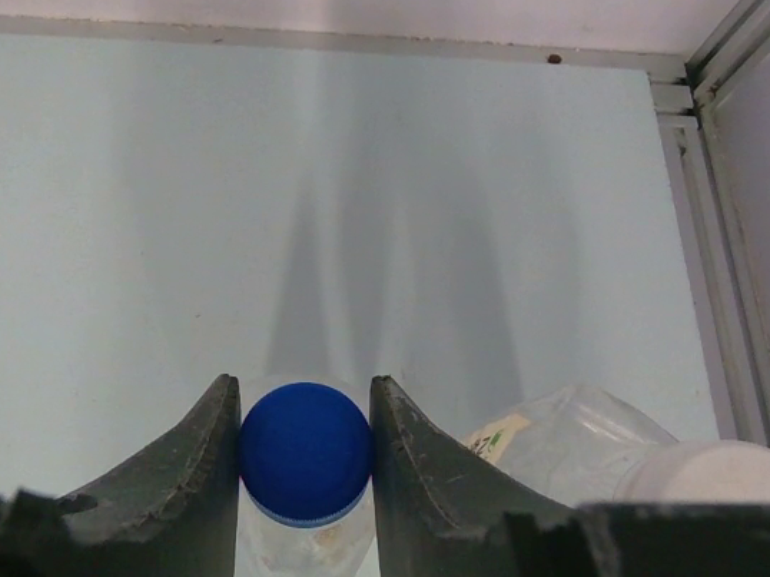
**If the white cap seen at [720, 470] were nudged slightly to the right in the image, would the gap between it and the bottle seen at [306, 517] in the photo shrink?**
No

**To guard the bottle seen at [306, 517] against a sideways collision with the white cap seen at [720, 470], on which side of the bottle seen at [306, 517] should a bumper go, right or left?**
Right

